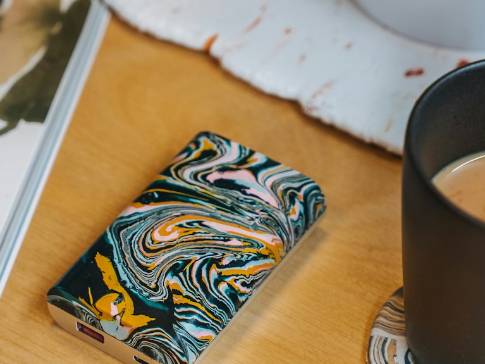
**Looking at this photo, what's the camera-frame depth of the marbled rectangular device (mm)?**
About 503 mm.

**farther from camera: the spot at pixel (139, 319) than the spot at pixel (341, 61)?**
No.

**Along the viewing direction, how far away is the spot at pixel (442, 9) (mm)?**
About 571 mm.

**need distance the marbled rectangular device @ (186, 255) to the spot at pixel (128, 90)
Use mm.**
About 115 mm.

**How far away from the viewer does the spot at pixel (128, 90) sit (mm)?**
About 591 mm.

